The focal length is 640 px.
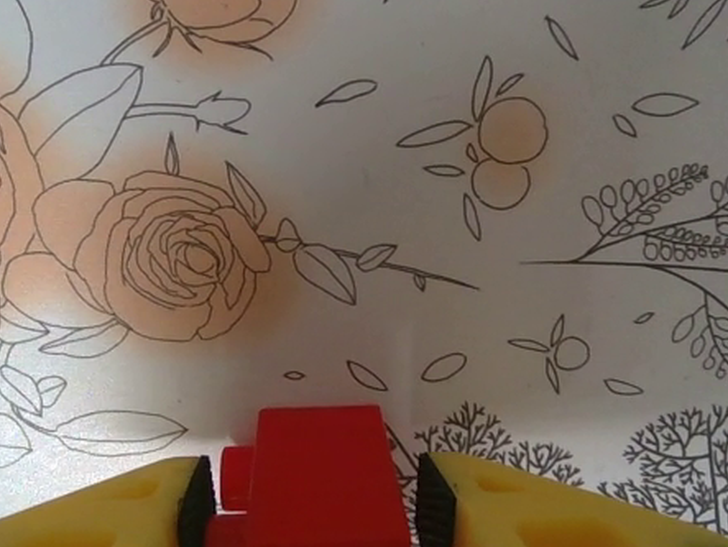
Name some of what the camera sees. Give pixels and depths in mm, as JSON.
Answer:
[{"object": "small red lego brick", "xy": [313, 518], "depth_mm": 80}]

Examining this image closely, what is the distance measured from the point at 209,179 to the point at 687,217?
0.235 feet

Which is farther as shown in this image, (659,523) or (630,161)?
(630,161)

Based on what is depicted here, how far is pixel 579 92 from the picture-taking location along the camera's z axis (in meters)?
0.09

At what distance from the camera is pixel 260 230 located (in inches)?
3.69

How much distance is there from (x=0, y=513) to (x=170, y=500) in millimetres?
48

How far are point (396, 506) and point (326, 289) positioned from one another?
3.2 cm

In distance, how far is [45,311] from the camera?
0.308 feet

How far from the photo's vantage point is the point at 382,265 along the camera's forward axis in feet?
0.32

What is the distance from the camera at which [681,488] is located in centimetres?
11.5

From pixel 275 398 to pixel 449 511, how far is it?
0.03 metres

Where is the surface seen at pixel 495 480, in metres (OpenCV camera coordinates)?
(0.016, 0.026, 0.083)

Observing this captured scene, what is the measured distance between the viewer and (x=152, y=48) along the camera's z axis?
0.09m

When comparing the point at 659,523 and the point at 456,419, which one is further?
the point at 456,419

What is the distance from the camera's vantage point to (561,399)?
0.352 feet

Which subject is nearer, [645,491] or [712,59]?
[712,59]

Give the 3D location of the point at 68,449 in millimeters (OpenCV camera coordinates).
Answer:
(-48, 28, 101)

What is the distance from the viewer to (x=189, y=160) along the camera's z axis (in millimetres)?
90
